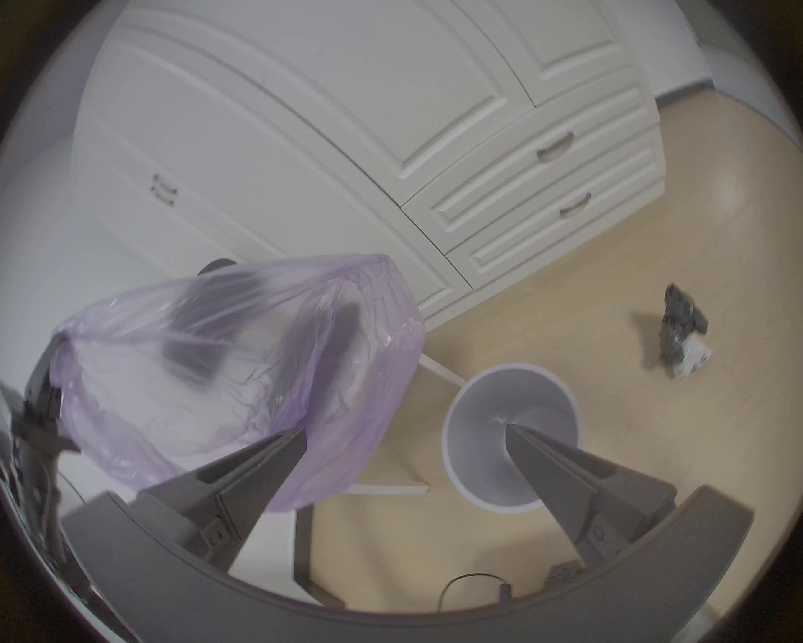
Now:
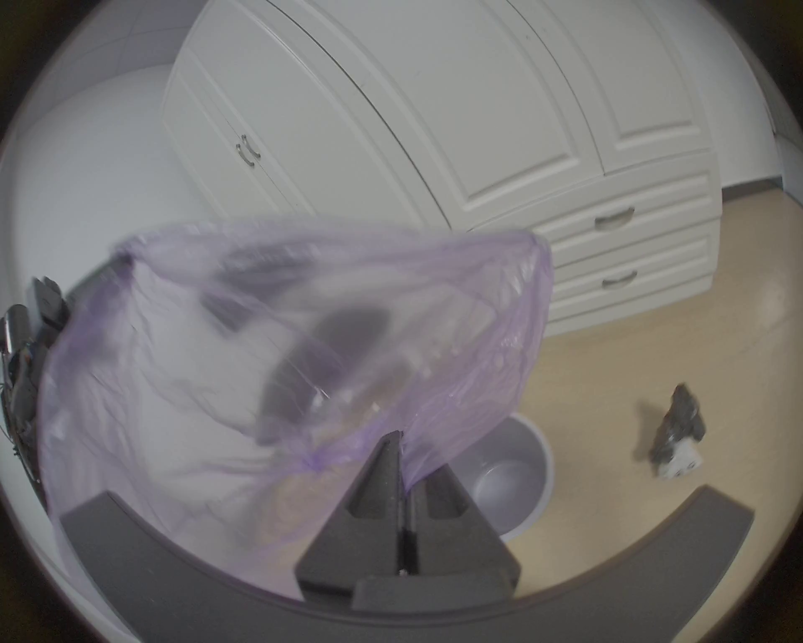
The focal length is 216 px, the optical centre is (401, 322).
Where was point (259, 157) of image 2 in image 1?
[176, 192]
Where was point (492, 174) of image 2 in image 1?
[421, 134]
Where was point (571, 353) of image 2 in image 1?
[548, 288]
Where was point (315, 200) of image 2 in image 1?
[246, 217]
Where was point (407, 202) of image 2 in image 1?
[341, 188]
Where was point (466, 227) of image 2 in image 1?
[410, 195]
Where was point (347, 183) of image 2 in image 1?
[273, 188]
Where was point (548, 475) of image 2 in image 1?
[576, 413]
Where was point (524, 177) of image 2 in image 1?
[454, 128]
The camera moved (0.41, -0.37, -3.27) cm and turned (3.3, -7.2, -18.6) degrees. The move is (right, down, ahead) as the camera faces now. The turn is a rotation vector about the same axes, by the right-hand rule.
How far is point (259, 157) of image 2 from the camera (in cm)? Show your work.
Match in image 1: (176, 192)
Lens distortion: too large to triangulate
Depth by eye ≈ 51.2 cm
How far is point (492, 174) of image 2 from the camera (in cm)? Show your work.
Match in image 1: (421, 134)
Lens distortion: too large to triangulate
Depth by eye ≈ 40.9 cm
